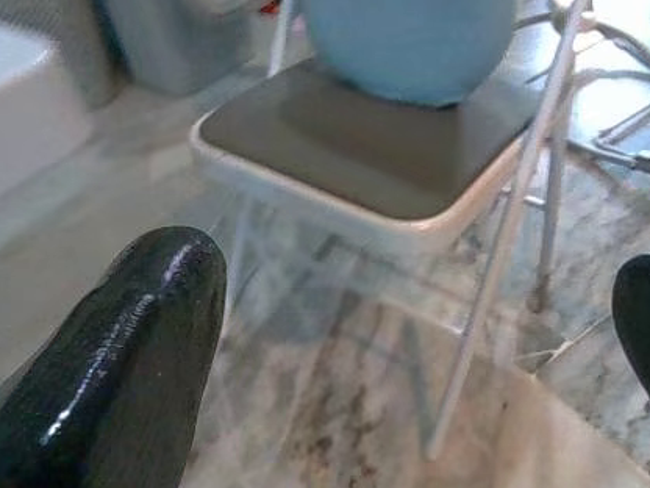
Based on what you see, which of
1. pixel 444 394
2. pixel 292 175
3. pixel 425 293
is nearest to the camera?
pixel 292 175

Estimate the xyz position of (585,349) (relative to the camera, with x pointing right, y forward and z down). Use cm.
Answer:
(41.2, 97.7, 16.8)

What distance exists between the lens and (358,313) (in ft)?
3.521

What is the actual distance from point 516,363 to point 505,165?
0.382m

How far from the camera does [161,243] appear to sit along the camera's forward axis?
93 mm

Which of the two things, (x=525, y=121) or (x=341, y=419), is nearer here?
(x=525, y=121)

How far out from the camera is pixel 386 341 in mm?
1025

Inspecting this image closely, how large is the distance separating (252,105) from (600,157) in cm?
82.9

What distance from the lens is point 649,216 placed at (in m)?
1.171

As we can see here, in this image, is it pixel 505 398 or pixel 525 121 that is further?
pixel 505 398

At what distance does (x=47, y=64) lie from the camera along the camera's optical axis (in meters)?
0.292

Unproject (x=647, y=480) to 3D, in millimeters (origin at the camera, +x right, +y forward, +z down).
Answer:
(434, 820, 320)

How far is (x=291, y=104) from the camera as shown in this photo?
0.828 meters

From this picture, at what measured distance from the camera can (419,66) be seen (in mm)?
769

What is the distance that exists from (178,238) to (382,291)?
3.339 ft

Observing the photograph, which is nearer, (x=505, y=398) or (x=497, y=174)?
(x=497, y=174)

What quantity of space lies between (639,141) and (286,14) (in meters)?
0.859

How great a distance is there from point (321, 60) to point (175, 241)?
2.618 feet

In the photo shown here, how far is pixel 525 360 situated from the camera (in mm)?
975

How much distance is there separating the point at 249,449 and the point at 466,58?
1.993ft

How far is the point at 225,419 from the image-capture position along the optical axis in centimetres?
96.0

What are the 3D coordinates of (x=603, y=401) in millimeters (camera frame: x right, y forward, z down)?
(413, 909, 233)

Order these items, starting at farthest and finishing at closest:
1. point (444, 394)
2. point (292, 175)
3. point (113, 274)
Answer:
1. point (444, 394)
2. point (292, 175)
3. point (113, 274)
